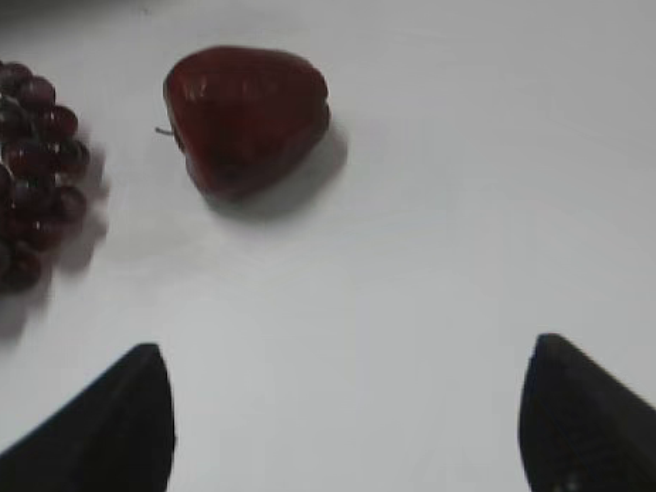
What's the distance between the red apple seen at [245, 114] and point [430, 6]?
They're about 169 millimeters apart.
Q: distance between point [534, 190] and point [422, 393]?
Around 129 millimeters, point to point.
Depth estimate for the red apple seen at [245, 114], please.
Roughly 324 millimeters from the viewpoint.
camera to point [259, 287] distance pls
It's about 352 millimeters away.
